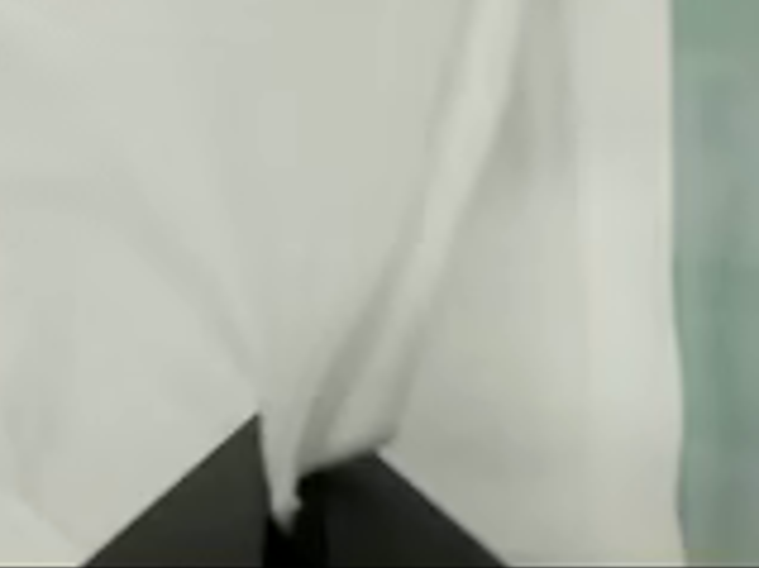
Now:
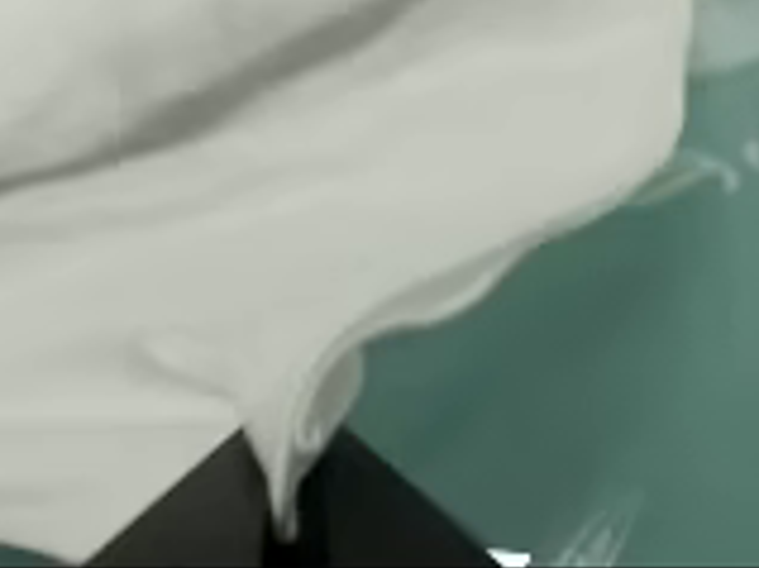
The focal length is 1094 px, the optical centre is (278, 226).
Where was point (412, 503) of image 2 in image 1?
on the gripper
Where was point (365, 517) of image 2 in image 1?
on the gripper
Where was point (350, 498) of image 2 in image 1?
on the gripper
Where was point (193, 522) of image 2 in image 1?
on the gripper
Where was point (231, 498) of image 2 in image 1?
on the gripper
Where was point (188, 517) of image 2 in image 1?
on the gripper
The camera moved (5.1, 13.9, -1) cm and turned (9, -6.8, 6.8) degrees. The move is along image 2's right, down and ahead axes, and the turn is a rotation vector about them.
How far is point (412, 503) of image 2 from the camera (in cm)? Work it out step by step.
Match in image 1: it moves with the camera, so can't triangulate
Estimated depth ~ 15.1 cm
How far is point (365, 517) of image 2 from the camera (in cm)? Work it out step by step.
Match in image 1: it moves with the camera, so can't triangulate
Estimated depth ~ 14.6 cm
